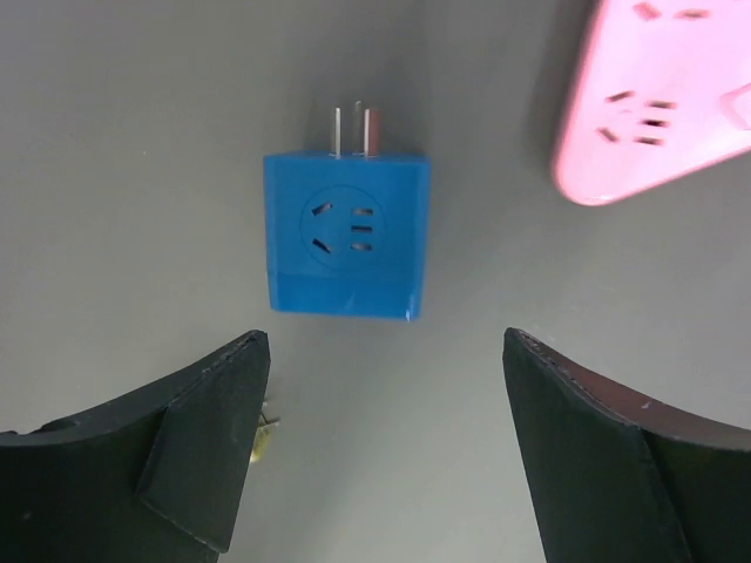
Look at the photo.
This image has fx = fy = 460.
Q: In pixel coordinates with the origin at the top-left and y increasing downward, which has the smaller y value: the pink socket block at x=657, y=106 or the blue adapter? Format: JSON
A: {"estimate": "the pink socket block"}
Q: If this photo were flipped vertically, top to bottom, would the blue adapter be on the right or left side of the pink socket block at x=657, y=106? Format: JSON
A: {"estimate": "left"}
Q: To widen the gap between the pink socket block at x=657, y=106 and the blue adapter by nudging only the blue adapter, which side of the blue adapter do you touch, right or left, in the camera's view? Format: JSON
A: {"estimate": "right"}
